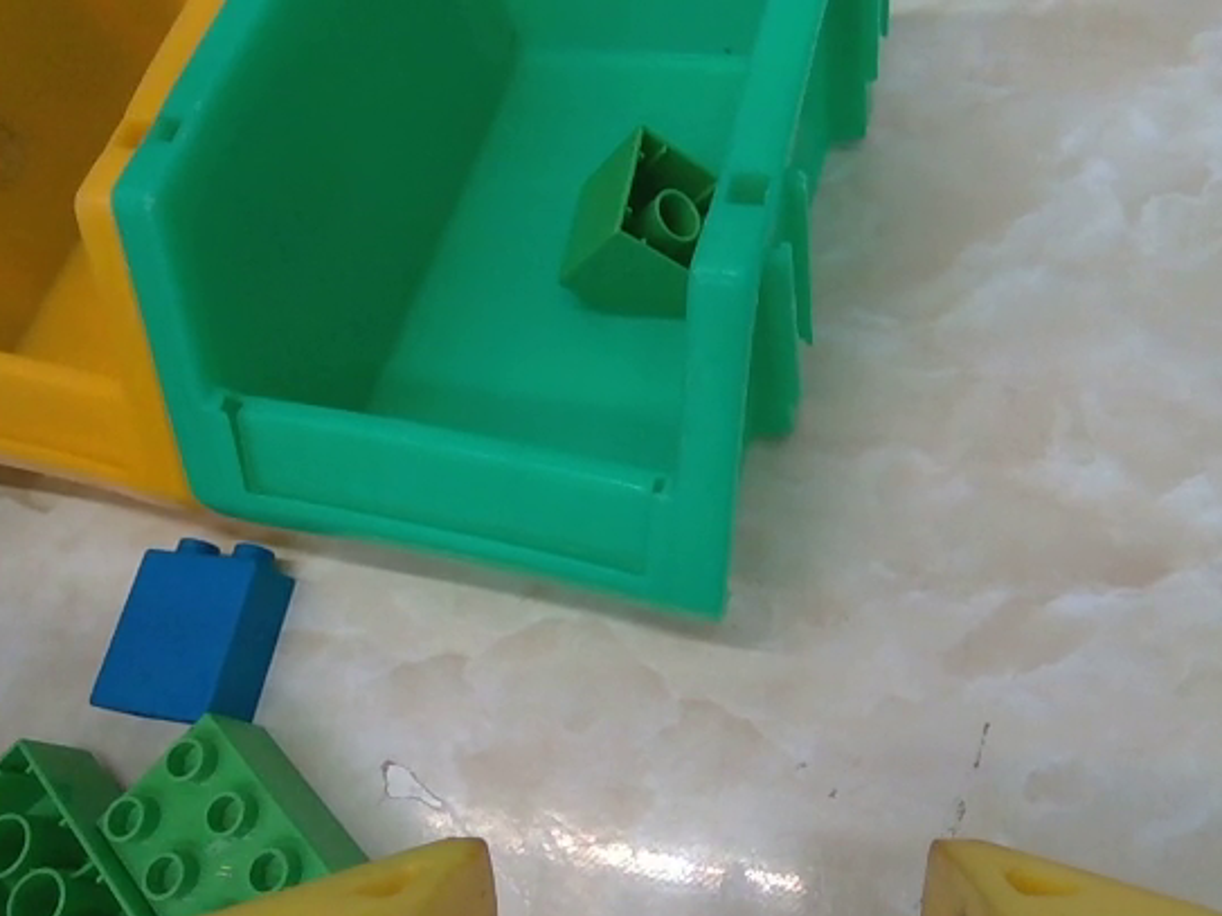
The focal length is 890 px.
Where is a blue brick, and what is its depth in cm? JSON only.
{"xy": [192, 651], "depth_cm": 19.9}
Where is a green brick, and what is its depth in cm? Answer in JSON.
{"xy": [221, 827], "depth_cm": 17.9}
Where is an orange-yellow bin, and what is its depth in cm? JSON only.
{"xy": [82, 73], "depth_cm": 26.0}
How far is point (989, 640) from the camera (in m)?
0.185
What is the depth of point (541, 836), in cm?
18.7
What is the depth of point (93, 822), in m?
0.186
